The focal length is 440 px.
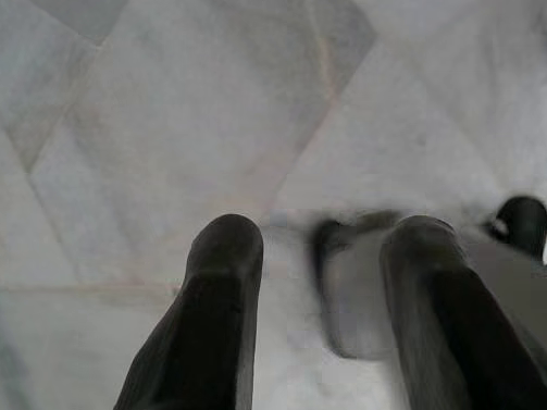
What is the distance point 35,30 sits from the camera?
660 millimetres

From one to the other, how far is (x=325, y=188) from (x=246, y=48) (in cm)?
22.8

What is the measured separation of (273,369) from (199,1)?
21.56 inches

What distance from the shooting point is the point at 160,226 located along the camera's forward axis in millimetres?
663

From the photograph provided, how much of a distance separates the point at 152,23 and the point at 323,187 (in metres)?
0.337

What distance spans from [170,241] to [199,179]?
10.3 cm

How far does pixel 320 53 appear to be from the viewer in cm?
62.7

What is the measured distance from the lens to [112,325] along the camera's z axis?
681 mm

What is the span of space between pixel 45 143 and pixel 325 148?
0.414 metres

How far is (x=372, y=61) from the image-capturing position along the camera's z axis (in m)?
0.622

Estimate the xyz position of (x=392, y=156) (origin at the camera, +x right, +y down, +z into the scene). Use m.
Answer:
(0.169, -0.069, 0.627)

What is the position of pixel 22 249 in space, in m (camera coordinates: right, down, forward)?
(-0.382, 0.068, 0.683)

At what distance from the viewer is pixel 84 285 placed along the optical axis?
2.228ft

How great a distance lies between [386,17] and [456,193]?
0.264 meters

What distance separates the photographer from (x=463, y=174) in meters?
0.622

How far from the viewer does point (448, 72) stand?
0.615 meters

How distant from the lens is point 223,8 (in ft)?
2.082

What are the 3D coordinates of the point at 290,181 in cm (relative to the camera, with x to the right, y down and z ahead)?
(2.6, -3.4, 64.1)
